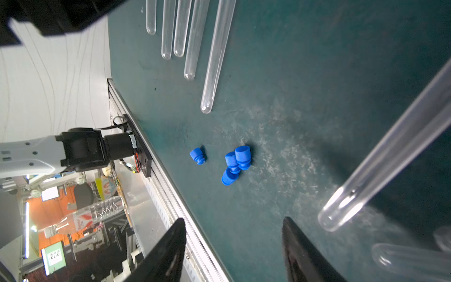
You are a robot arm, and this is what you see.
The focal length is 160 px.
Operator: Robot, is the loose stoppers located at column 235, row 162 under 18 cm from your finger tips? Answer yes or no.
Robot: yes
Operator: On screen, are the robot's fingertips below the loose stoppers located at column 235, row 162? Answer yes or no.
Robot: yes
